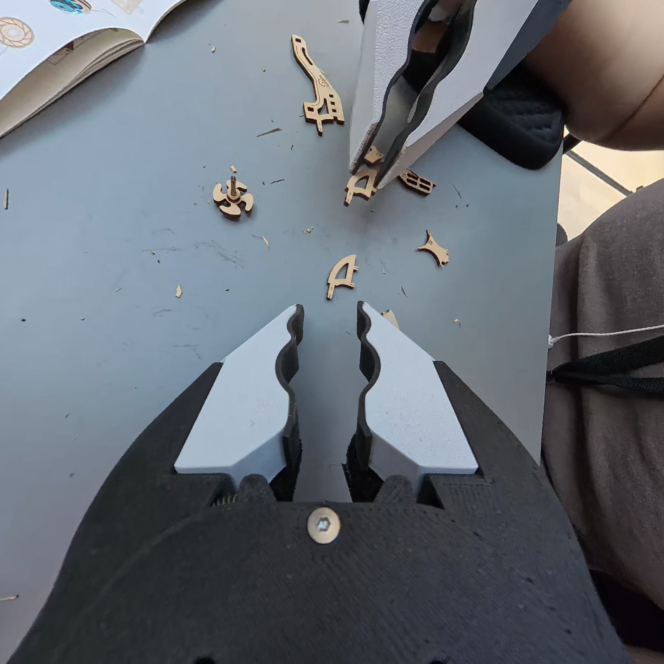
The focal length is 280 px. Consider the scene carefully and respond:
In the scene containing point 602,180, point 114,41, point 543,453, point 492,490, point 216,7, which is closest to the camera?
point 492,490

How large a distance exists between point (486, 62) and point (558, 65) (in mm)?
201

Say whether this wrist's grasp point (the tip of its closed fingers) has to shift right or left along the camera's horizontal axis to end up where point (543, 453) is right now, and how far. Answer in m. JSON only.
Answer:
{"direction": "right", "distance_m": 0.171}

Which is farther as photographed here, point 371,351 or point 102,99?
point 102,99

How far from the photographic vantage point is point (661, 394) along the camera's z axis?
17.0cm

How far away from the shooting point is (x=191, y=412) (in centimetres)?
7.7

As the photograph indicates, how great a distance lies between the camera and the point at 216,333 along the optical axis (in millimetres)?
147

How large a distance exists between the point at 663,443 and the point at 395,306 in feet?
0.582

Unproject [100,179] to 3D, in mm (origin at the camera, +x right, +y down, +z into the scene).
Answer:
(-118, -78, 143)

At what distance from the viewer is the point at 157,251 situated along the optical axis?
14.5 centimetres

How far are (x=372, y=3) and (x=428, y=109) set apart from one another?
0.047 meters

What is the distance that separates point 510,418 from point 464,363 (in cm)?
5.2

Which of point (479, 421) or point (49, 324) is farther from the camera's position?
point (49, 324)

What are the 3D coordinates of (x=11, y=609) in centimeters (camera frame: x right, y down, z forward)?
(-12.0, 10.4, 10.4)

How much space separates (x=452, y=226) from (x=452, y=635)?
231mm

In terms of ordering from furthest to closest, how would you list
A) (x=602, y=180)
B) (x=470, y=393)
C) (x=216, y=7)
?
(x=602, y=180), (x=216, y=7), (x=470, y=393)

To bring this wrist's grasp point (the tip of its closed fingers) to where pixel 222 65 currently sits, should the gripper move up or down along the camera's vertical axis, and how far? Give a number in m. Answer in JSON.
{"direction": "up", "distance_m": 0.156}

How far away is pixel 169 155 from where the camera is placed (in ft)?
0.513

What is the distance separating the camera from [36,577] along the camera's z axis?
0.108 metres

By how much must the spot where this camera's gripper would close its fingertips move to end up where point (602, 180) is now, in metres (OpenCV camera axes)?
(1.698, -0.935, 1.592)

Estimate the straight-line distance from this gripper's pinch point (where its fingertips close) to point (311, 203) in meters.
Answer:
0.075

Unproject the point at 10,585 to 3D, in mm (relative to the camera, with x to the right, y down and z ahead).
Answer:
(-122, 96, 105)

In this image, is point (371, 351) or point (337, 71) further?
point (337, 71)

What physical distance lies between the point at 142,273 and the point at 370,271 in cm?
12.9

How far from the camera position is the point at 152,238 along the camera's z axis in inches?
5.72

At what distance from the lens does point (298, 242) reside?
0.172 metres

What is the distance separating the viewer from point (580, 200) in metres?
1.619
